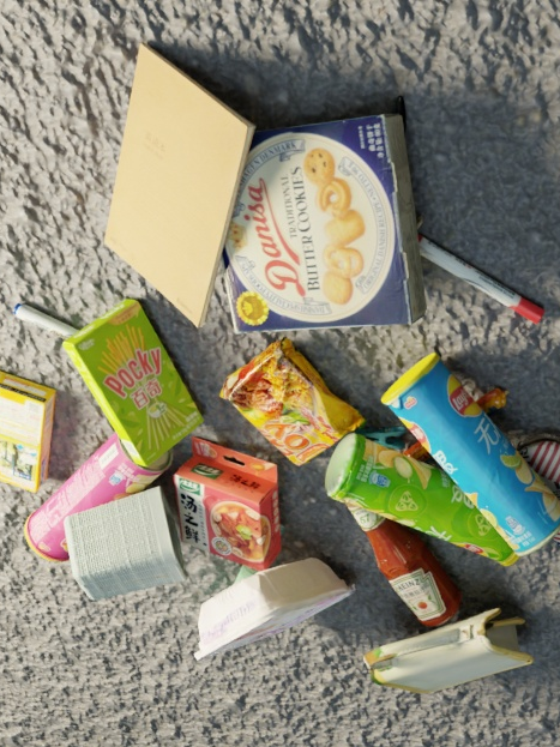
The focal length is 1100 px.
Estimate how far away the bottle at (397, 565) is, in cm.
122.2
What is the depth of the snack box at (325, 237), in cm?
98.6
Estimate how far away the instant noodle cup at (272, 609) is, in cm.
125.5
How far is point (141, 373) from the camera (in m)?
1.13
